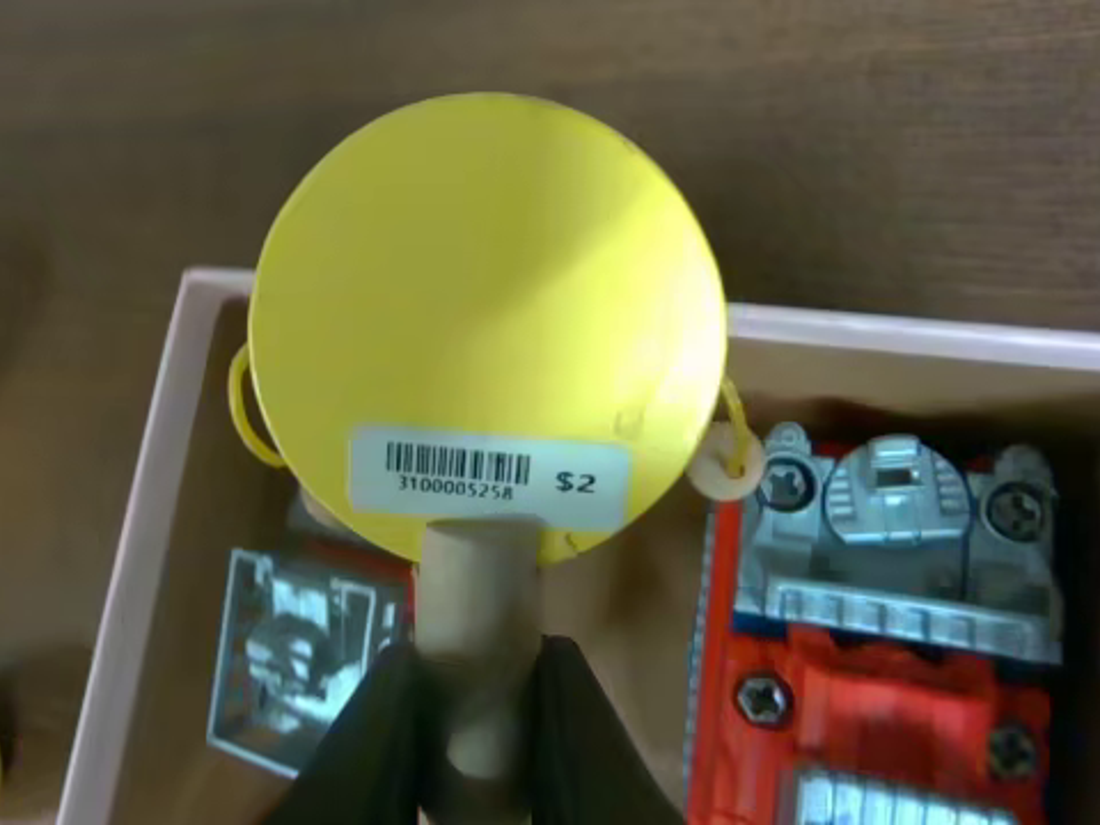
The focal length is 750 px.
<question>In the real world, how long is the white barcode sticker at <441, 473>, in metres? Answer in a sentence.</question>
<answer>Lengthwise, the white barcode sticker at <441, 473> comes in at around 0.031 metres.</answer>
